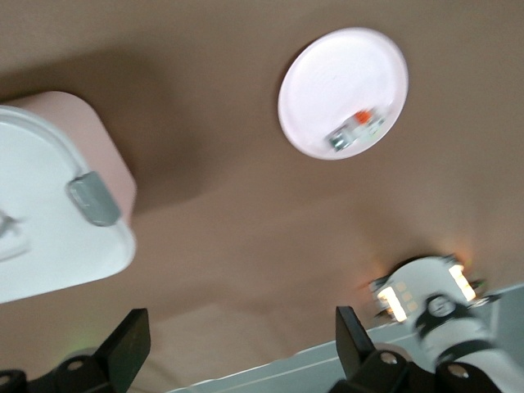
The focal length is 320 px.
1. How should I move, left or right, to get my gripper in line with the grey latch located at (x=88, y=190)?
Left
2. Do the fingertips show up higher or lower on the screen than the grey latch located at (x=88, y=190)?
Lower
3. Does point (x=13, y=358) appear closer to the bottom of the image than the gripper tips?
Yes
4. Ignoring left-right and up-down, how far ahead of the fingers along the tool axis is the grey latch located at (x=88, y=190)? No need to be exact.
Approx. 18 cm
